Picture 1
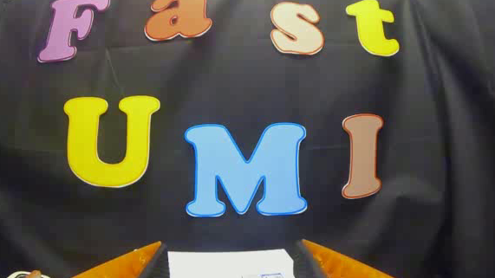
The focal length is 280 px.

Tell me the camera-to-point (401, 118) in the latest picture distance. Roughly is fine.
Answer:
82cm
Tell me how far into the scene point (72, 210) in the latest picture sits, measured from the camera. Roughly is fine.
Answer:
70cm
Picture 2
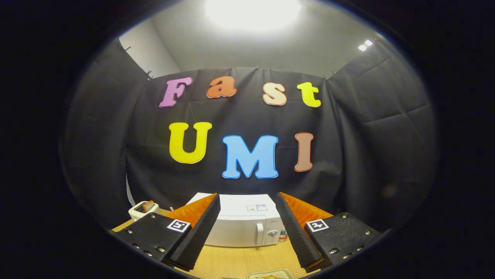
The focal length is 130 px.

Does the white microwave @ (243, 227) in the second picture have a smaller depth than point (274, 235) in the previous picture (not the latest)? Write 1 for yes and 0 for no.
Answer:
1
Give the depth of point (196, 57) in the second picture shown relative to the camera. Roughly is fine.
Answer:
152cm
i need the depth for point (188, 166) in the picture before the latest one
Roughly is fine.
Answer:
75cm
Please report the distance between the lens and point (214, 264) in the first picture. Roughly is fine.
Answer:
60cm
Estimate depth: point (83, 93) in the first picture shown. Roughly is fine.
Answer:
75cm
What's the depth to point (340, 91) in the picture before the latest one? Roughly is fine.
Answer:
82cm
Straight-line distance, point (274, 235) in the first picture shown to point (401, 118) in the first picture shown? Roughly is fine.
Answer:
57cm
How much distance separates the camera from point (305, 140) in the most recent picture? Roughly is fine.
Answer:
78cm
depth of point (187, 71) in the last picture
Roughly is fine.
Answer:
83cm
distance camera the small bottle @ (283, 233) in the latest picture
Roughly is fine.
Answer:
37cm
